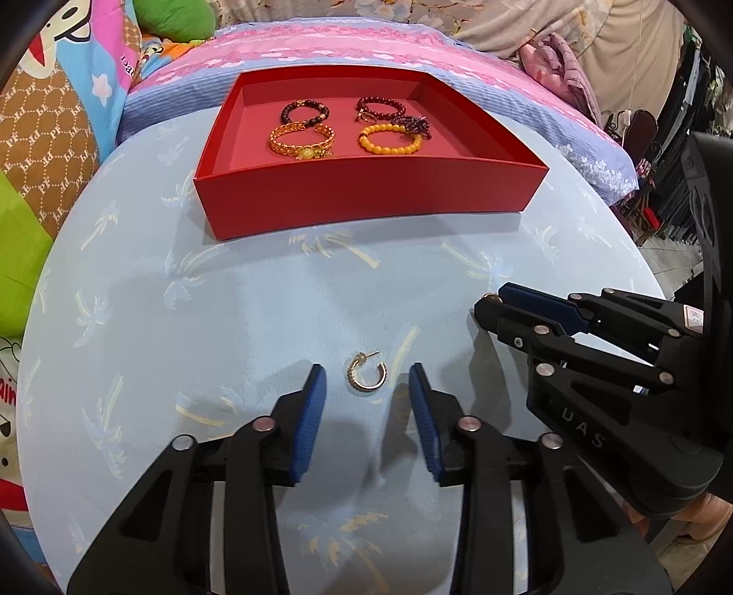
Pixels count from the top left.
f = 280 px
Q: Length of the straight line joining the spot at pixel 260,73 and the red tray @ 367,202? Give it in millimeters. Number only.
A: 246
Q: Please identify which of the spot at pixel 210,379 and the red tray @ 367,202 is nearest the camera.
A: spot at pixel 210,379
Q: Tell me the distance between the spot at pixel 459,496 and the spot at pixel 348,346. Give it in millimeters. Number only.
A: 92
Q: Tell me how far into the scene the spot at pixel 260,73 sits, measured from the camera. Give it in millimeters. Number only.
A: 233
